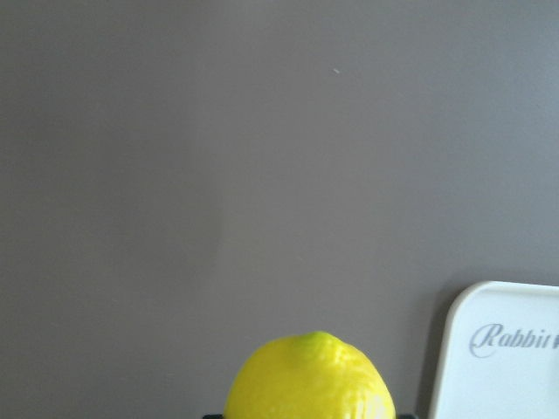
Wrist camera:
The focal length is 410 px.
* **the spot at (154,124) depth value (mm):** 253
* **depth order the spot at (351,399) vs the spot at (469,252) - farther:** spot at (469,252)
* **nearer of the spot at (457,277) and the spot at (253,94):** spot at (253,94)
